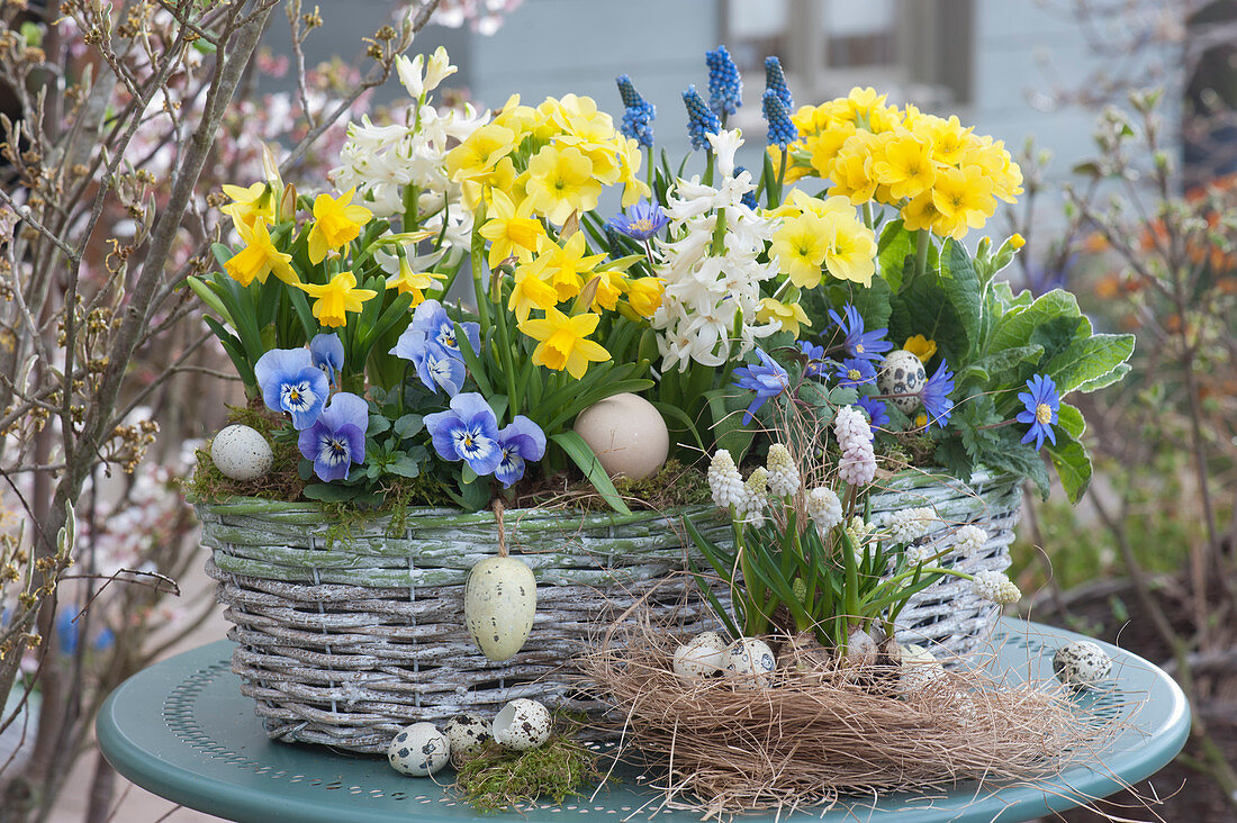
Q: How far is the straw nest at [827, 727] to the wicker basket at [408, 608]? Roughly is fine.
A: 24 cm
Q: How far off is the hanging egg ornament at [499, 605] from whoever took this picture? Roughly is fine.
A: 94 cm
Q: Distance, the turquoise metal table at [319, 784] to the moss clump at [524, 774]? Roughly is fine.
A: 12 cm
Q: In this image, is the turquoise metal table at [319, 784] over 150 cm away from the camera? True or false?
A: False
